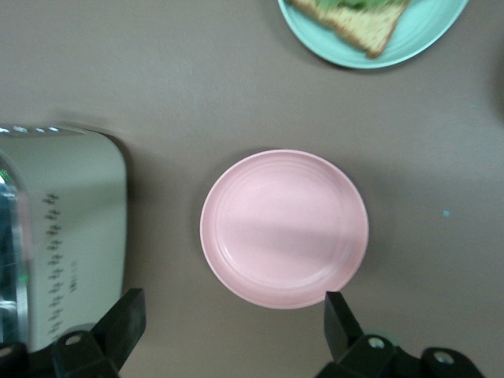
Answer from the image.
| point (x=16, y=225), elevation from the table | 6.9 inches. |
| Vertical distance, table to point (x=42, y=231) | 6.1 inches. |
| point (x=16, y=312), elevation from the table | 6.8 inches. |
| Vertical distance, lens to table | 14.5 inches. |
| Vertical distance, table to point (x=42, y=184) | 5.9 inches. |
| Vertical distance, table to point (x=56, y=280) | 5.6 inches. |
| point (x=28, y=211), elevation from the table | 6.6 inches. |
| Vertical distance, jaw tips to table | 8.8 inches. |
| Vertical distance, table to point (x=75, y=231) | 4.6 inches. |
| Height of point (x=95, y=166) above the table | 2.9 inches. |
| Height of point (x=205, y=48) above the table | 0.0 inches. |
